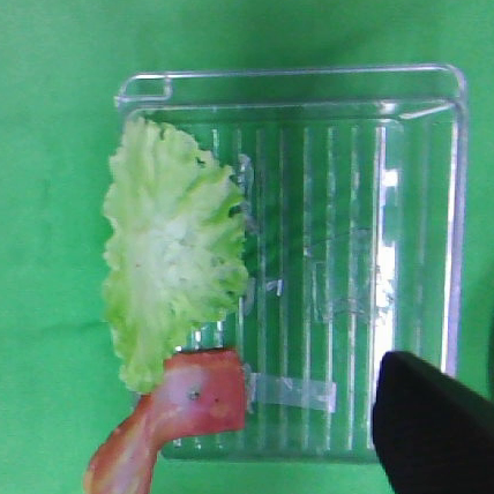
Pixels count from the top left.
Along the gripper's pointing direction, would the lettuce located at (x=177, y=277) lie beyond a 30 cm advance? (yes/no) No
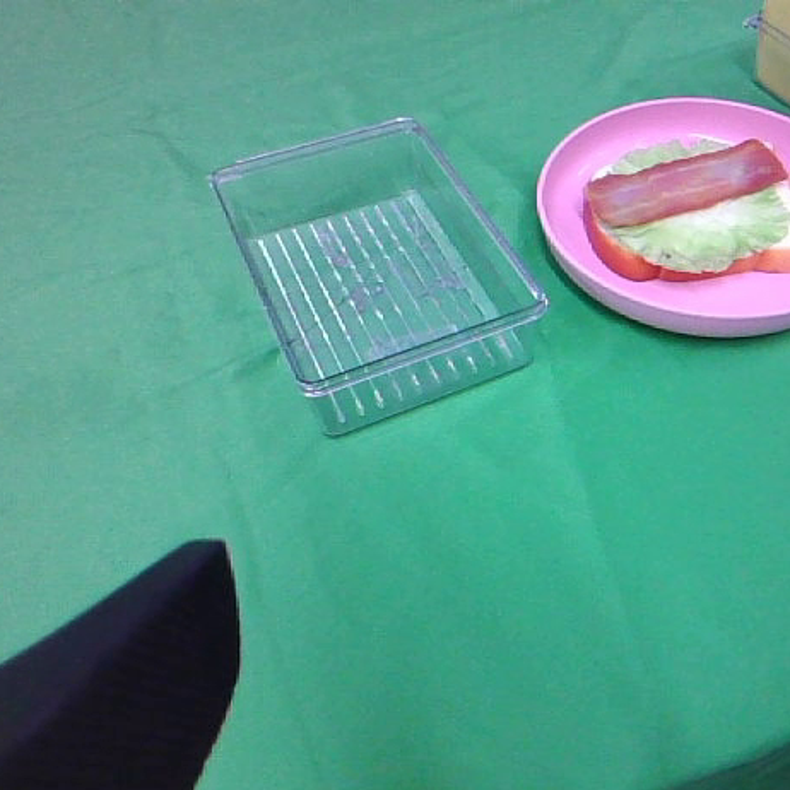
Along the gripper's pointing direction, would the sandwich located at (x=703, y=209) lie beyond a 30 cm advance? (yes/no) Yes
